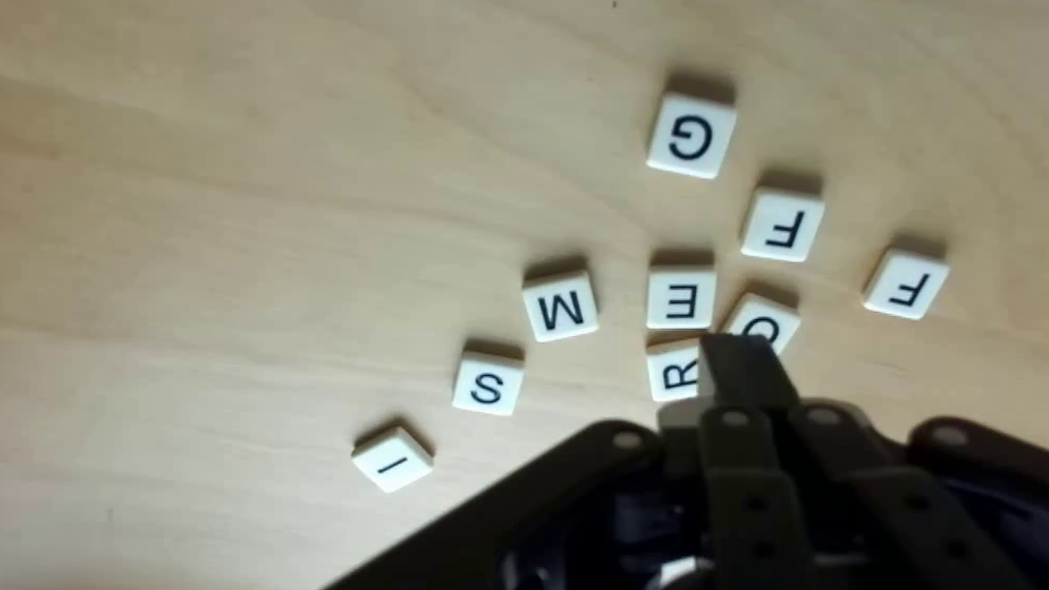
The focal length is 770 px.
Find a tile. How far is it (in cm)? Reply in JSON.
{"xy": [695, 123], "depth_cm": 18.6}
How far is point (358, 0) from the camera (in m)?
0.169
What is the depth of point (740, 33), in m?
0.179
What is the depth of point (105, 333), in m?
0.209
